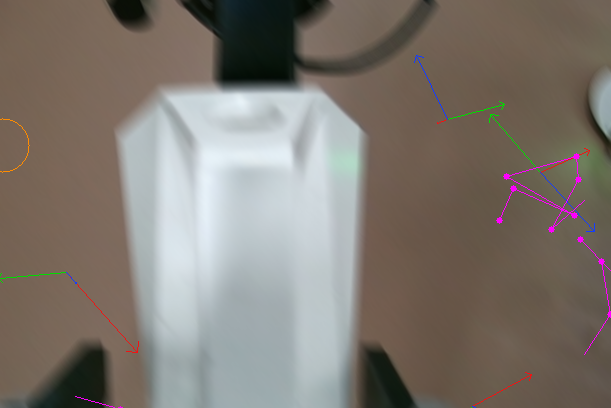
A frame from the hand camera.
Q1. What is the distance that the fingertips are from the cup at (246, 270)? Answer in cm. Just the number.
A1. 7.0

